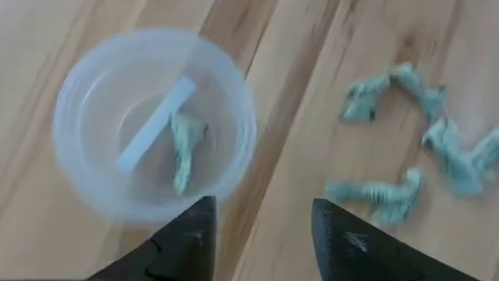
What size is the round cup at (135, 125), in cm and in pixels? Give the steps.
Real size ≈ 13.7 cm
Opposite edges: (53, 125), (255, 125)
Size in pixels = 255 - 53 = 202 px
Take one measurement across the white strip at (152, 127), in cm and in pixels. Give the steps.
Real size ≈ 7.8 cm
Opposite edges: (120, 168), (190, 80)
Size in pixels = √((190 - 120)² + (168 - 80)²) = 112 px
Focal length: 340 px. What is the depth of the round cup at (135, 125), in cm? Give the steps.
Depth = focal length · real size / size in pixels = 340 · 13.7 / 202 = 23.1 cm
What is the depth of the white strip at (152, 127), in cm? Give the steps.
Depth = focal length · real size / size in pixels = 340 · 7.8 / 112 = 23.7 cm
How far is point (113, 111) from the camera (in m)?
0.231
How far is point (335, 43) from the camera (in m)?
0.255
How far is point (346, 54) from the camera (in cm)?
25.5
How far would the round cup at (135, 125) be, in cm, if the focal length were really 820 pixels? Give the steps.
Depth = focal length · real size / size in pixels = 820 · 13.7 / 202 = 55.6 cm
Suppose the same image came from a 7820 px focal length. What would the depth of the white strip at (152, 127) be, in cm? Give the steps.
Depth = focal length · real size / size in pixels = 7820 · 7.8 / 112 = 544.6 cm
